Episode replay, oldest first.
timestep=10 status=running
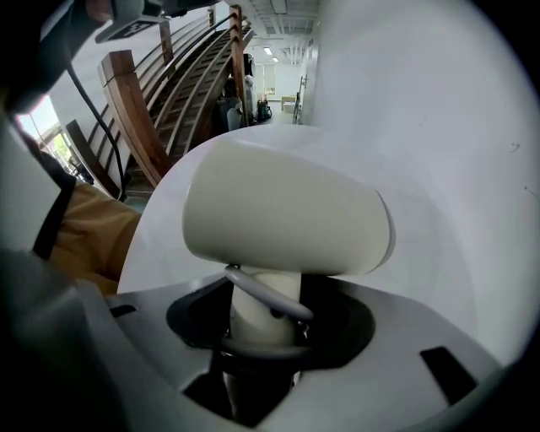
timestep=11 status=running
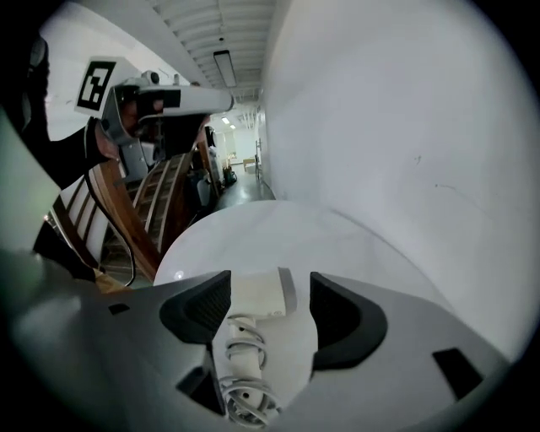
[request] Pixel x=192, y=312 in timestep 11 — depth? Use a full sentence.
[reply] The picture puts pixel x=192, y=312 in timestep 11 at a depth of 4.6 cm.
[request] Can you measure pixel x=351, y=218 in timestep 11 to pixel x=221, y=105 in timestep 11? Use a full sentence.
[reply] Measured point to point, pixel x=351, y=218 in timestep 11 and pixel x=221, y=105 in timestep 11 are 49.7 cm apart.
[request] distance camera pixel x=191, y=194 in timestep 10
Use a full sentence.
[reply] Pixel x=191, y=194 in timestep 10 is at a depth of 5.2 cm.
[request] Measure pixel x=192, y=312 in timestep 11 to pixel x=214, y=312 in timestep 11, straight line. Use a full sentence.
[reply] The actual distance between pixel x=192, y=312 in timestep 11 and pixel x=214, y=312 in timestep 11 is close to 2.5 cm.
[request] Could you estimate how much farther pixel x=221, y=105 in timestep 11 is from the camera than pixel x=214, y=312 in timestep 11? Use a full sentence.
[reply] Pixel x=221, y=105 in timestep 11 is farther from the camera than pixel x=214, y=312 in timestep 11 by 4.7 cm.
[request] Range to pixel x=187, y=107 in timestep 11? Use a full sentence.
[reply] The picture puts pixel x=187, y=107 in timestep 11 at a depth of 9.6 cm.
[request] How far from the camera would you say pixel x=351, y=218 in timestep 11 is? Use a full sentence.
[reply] The picture puts pixel x=351, y=218 in timestep 11 at a depth of 43.2 cm.
